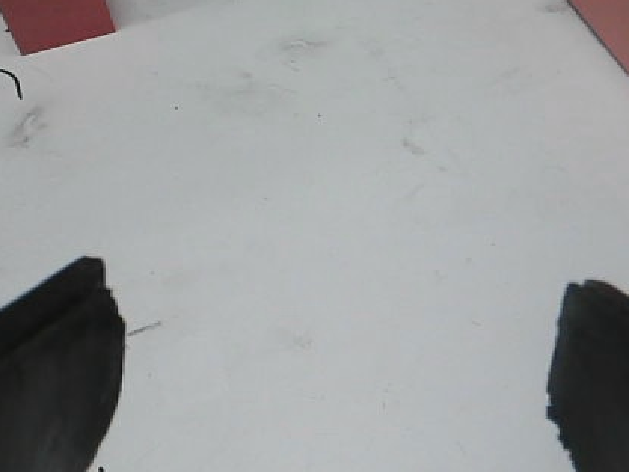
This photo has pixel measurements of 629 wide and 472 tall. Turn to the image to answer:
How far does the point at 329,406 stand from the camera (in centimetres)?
36.2

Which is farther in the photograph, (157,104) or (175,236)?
(157,104)

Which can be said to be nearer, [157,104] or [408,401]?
[408,401]

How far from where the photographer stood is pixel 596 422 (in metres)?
0.10

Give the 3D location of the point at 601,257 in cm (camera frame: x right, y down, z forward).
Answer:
(15.5, 1.1, 39.7)

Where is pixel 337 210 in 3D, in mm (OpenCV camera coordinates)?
(13, -14, 413)

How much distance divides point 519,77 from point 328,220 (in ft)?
0.53

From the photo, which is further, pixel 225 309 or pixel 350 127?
pixel 350 127

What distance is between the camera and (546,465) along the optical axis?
1.141ft

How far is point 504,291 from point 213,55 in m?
0.23

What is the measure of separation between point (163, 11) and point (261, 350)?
0.808 ft

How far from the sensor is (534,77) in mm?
458

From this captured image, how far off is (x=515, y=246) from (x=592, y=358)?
308mm

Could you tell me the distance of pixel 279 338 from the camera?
37.8cm

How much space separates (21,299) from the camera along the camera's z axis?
3.79 inches

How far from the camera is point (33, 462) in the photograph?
3.65 inches

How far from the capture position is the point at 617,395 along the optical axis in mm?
97

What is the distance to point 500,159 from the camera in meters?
0.43

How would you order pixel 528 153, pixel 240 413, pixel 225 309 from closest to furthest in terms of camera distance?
1. pixel 240 413
2. pixel 225 309
3. pixel 528 153

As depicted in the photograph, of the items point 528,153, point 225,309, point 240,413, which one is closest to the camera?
point 240,413

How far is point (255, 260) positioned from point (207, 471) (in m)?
0.10

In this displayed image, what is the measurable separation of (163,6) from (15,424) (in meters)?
0.44

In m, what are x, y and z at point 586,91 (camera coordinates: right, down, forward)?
(0.171, -0.090, 0.452)
